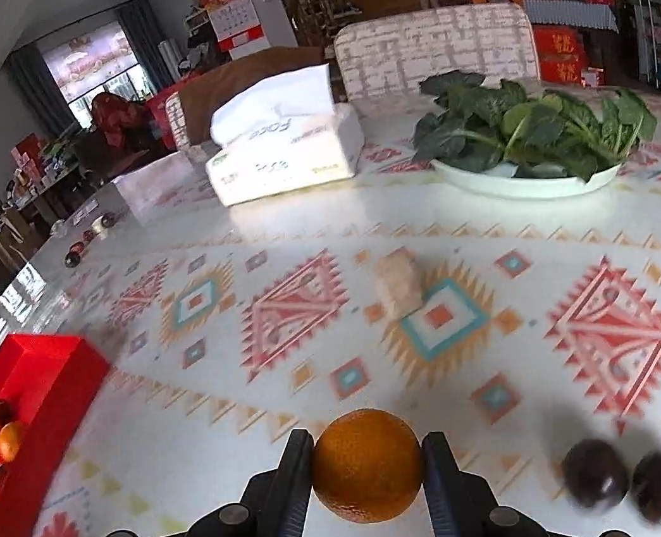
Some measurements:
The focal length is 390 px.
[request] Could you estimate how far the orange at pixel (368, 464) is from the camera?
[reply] roughly 3.8 inches
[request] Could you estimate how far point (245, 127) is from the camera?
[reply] roughly 14.4 inches
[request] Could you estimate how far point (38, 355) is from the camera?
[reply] roughly 13.0 inches
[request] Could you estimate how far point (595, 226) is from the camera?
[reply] roughly 8.1 inches
